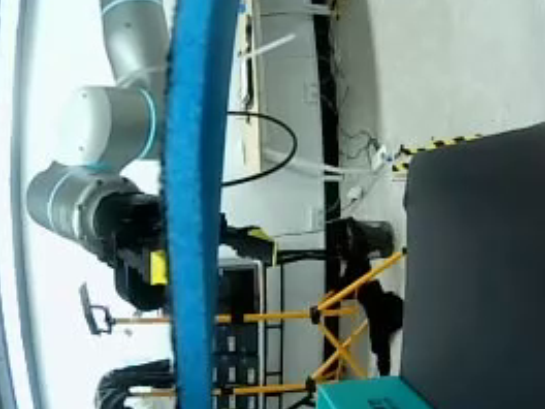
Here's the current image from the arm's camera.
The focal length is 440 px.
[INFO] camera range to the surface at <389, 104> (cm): 247
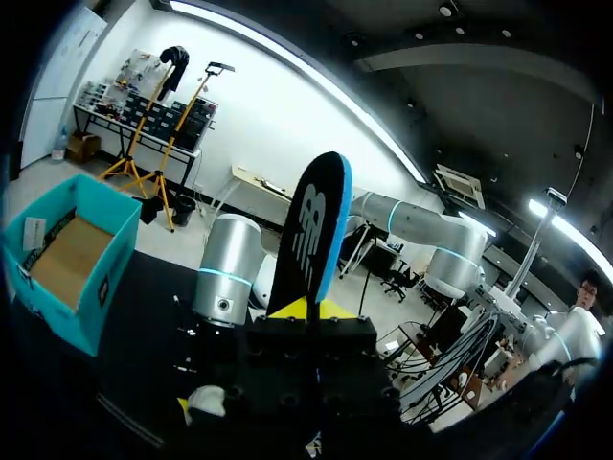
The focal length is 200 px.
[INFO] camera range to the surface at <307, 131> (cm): 290
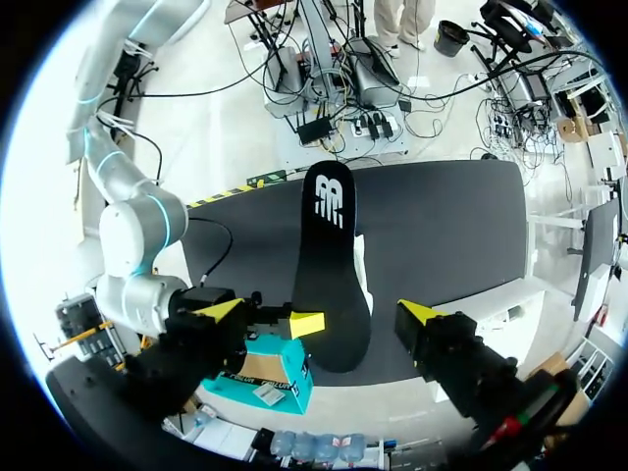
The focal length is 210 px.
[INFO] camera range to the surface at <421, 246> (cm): 50
